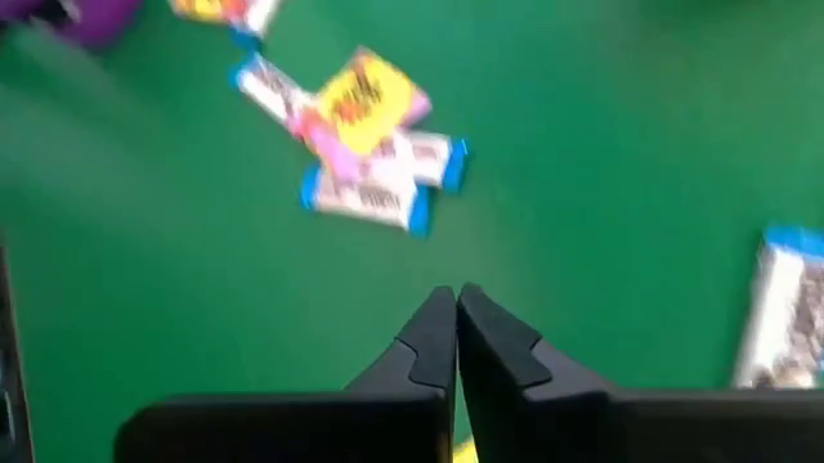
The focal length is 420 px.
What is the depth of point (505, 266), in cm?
24.7
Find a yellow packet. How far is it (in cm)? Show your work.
Pixel: (365, 98)
Edge pixels: (336, 130), (397, 69)
Size in the image = sqrt((397 - 336)^2 + (130 - 69)^2) = 86 px
Physical size ≈ 6.1 cm
Distance from the camera = focal length * physical size / size in the image = 420 * 6.1 / 86 = 29.8 cm
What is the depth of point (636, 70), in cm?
24.9
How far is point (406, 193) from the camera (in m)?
0.27
